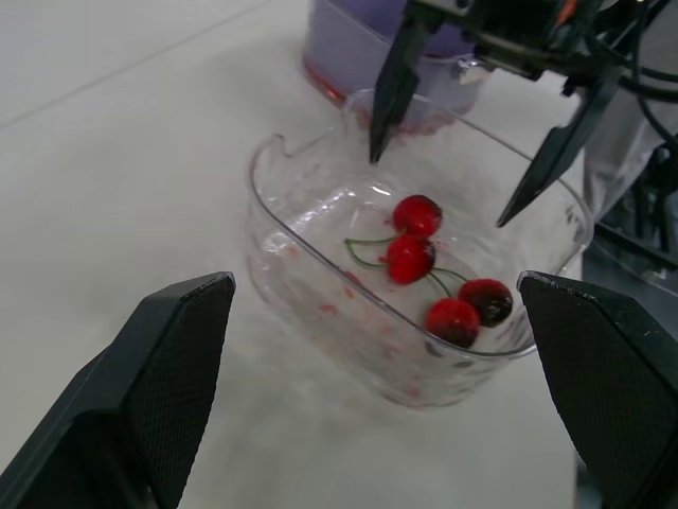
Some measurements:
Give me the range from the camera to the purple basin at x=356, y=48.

Roughly 31 cm

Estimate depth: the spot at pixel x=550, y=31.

Roughly 17 cm

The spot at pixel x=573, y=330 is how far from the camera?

Roughly 8 cm

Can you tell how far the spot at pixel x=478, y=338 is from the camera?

Roughly 23 cm

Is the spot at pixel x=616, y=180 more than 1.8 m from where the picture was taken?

No

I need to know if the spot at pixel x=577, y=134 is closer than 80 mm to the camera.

No

